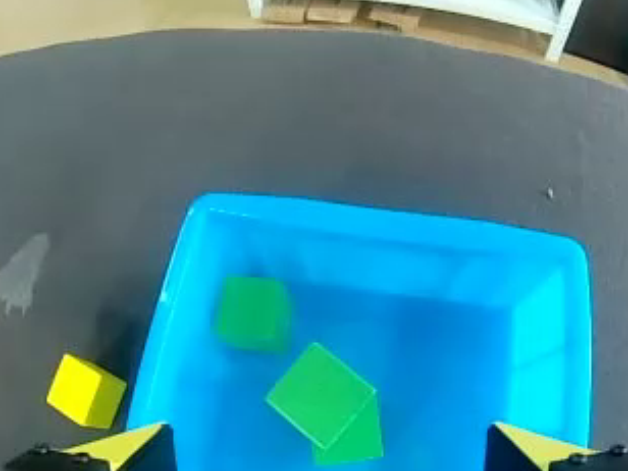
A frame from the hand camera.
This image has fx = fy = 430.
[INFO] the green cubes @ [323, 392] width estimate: 1.2 in
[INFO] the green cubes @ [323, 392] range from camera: 5.9 in
